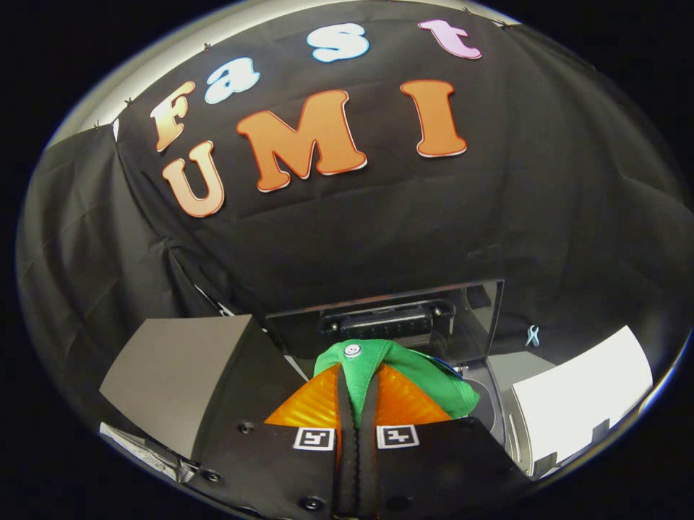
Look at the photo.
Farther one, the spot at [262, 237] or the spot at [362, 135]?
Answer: the spot at [262, 237]
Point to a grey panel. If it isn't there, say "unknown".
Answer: [178, 372]
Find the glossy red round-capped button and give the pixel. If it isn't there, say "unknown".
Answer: unknown
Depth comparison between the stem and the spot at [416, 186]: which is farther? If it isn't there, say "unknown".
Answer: unknown
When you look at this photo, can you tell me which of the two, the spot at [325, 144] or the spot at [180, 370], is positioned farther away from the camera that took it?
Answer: the spot at [325, 144]
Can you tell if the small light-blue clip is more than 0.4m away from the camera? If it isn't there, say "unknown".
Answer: yes
